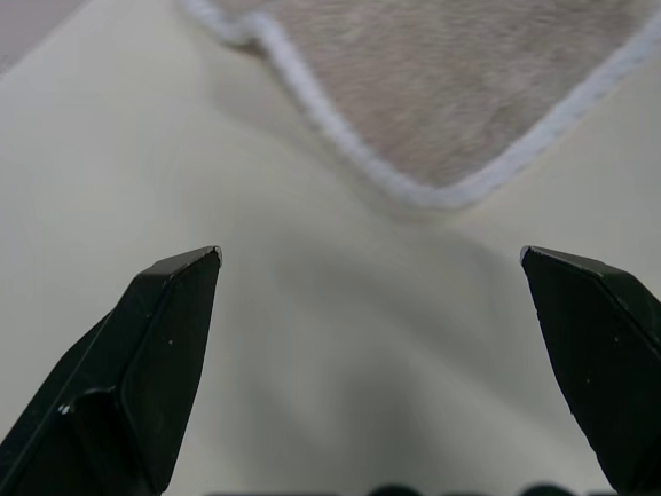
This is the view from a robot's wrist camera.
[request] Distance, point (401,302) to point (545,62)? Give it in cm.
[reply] Roughly 10.0 cm
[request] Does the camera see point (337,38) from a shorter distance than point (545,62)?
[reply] No
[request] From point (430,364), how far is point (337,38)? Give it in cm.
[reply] Roughly 13.6 cm
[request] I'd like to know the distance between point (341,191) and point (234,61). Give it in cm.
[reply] Roughly 8.8 cm
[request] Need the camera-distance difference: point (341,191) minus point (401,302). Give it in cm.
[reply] Roughly 2.3 cm
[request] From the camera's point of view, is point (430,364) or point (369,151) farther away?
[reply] Point (369,151)
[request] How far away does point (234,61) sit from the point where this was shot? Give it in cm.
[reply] Roughly 20.0 cm
